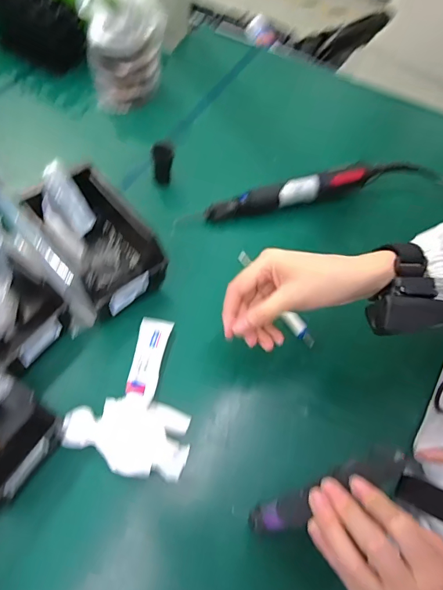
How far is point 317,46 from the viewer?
111.2 centimetres

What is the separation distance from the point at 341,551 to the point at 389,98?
2.393ft

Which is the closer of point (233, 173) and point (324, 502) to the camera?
point (324, 502)

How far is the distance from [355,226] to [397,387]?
0.782ft

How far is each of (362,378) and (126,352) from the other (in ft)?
0.903

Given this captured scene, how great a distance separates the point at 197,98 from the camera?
706 mm

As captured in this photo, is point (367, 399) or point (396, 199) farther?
point (396, 199)

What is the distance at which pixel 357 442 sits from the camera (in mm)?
437

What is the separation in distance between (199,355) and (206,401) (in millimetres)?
60

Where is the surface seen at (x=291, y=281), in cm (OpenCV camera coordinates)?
(5.9, -0.8, 37.7)

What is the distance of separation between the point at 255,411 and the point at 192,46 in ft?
2.119

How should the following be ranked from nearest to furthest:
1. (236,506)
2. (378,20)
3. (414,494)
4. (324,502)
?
(324,502)
(236,506)
(414,494)
(378,20)

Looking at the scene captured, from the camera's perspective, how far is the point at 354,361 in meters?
0.481

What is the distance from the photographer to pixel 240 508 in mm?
372

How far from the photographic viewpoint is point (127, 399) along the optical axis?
408 mm

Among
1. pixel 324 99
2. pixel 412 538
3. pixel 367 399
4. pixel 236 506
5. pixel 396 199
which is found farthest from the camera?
pixel 324 99

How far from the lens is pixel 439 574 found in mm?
262

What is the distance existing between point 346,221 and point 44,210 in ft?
1.330

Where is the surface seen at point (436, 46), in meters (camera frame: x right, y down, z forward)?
(0.932, -1.088, 2.107)

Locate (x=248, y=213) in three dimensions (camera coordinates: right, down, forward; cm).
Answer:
(3.0, -10.7, 58.2)

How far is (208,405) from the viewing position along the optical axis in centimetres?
43.6

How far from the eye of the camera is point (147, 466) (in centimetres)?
36.8

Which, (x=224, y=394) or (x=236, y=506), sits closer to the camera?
(x=236, y=506)
